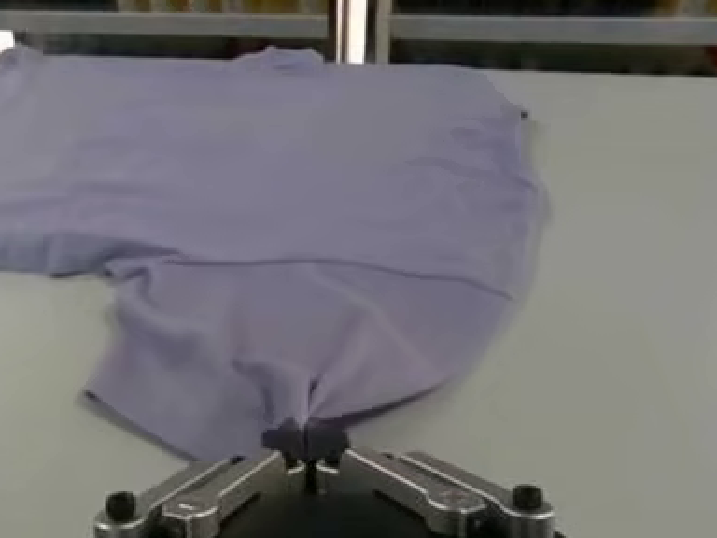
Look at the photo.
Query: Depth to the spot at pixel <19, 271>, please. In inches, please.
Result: Estimated at 13.8 inches.
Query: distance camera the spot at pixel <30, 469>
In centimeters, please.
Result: Close to 23.8 centimeters.
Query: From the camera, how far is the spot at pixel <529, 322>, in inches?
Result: It's 13.0 inches away.
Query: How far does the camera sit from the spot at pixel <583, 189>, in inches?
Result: I'd say 17.6 inches.
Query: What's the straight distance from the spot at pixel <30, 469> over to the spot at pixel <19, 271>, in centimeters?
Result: About 15.4 centimeters, straight-line.
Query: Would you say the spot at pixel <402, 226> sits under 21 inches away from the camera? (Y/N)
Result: Y.
